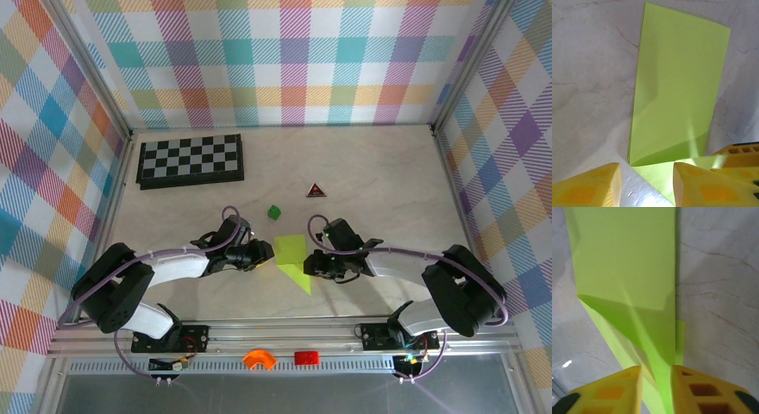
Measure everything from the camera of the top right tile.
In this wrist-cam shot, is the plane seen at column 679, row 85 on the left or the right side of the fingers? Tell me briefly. Pretty sure it's right.
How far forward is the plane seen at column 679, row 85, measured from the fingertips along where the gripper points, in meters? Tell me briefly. Close to 0.063 meters.
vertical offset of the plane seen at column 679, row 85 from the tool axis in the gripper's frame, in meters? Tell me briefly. The plane seen at column 679, row 85 is 0.017 meters up.
